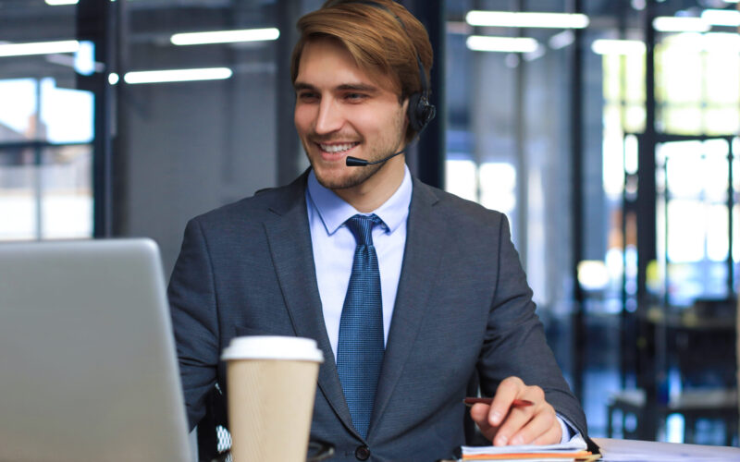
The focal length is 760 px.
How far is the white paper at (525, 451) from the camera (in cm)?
89.1
